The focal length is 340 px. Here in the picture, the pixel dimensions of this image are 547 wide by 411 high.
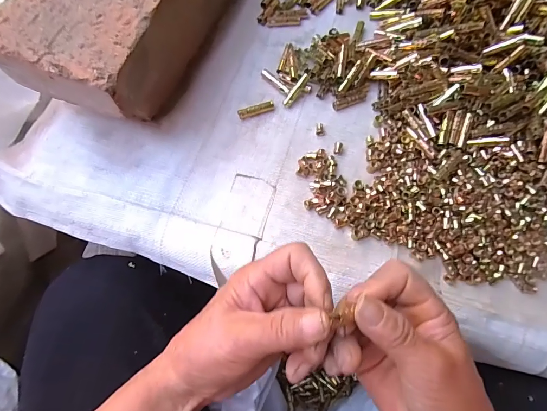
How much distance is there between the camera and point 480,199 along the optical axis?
0.331 metres

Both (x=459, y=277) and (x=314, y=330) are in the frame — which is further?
(x=459, y=277)

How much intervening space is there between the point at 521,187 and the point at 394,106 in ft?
0.491

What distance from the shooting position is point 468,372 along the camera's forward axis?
0.659ft

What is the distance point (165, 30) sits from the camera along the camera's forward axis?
0.298 metres

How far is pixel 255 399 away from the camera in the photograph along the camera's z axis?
42.0 cm

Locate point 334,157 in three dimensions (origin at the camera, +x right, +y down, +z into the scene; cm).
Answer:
(6.3, -5.0, 34.9)

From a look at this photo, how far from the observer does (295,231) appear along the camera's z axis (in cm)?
32.3

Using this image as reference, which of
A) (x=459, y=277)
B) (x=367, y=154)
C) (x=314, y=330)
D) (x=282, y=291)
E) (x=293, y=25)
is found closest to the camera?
(x=314, y=330)

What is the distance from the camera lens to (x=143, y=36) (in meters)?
0.272

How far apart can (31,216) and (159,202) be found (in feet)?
0.450

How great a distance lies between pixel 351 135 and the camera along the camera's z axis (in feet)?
1.191

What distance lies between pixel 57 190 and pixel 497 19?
48.6cm

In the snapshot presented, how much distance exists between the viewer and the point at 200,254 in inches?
12.21

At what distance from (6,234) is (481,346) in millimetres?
623

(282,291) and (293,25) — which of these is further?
(293,25)

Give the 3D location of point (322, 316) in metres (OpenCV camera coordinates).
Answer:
(0.028, 0.062, 0.189)

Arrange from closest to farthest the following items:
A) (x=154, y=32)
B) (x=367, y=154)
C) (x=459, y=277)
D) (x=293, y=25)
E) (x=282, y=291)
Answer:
(x=282, y=291), (x=154, y=32), (x=459, y=277), (x=367, y=154), (x=293, y=25)

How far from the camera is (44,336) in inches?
11.91

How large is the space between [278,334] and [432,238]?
19.8 centimetres

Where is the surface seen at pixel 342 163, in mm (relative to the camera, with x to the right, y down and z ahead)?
(72, -44, 351)

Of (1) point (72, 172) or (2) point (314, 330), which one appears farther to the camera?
(1) point (72, 172)

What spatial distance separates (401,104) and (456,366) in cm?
25.8
